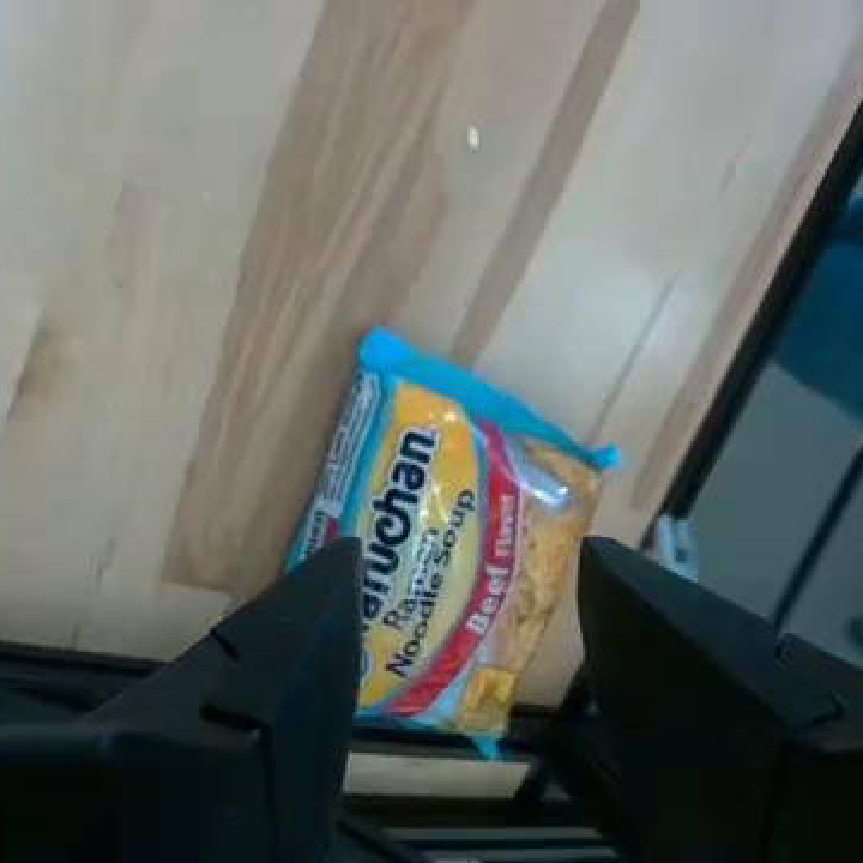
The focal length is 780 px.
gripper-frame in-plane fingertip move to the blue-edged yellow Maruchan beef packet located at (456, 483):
right 1.0 cm, down 5.1 cm
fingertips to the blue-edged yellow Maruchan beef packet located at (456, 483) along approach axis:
15.1 cm
